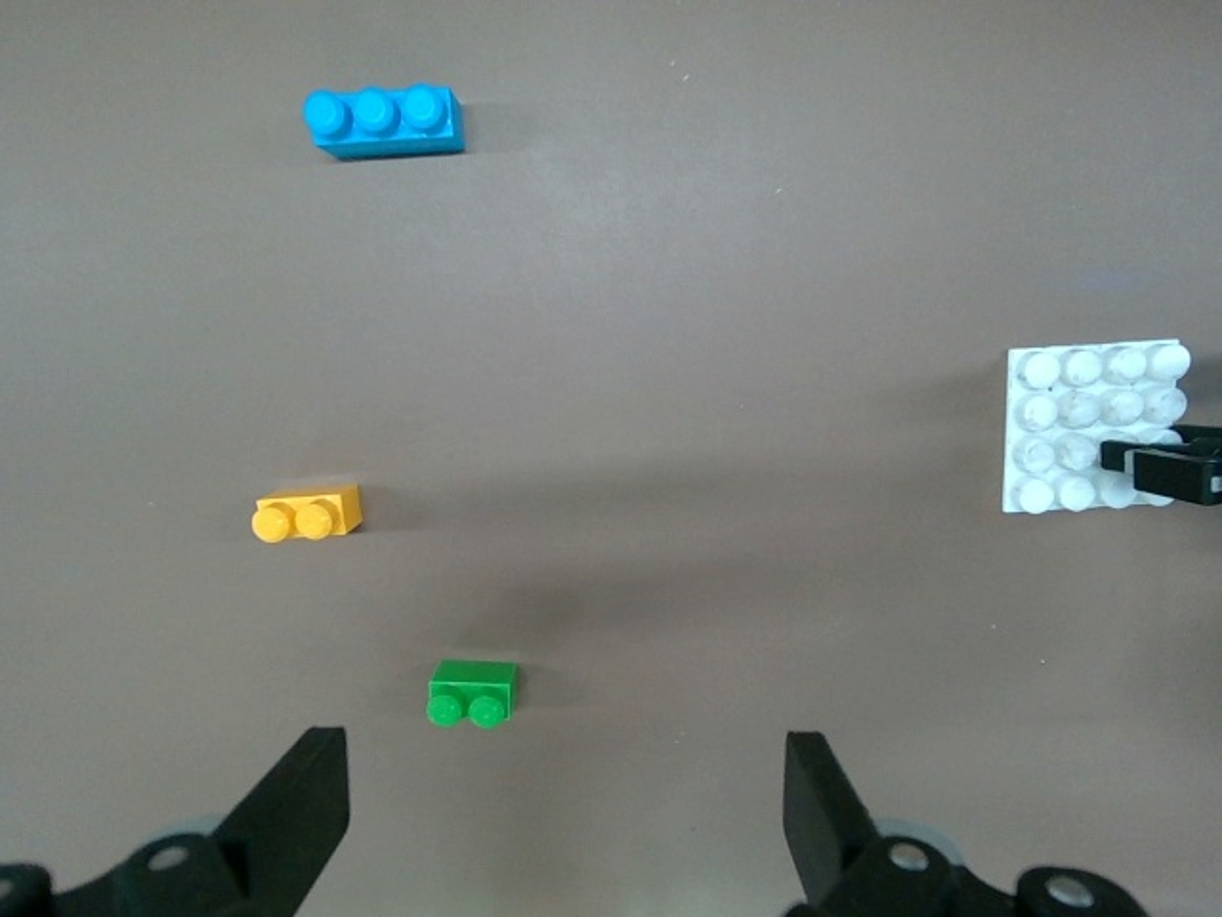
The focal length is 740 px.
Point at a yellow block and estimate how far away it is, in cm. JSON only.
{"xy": [306, 516], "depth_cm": 52.6}
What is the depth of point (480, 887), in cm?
63.9
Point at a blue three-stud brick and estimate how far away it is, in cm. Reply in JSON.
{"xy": [380, 121], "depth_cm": 47.7}
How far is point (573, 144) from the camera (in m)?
0.526
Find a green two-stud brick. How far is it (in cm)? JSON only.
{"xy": [472, 694], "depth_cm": 56.1}
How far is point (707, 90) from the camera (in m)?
0.520
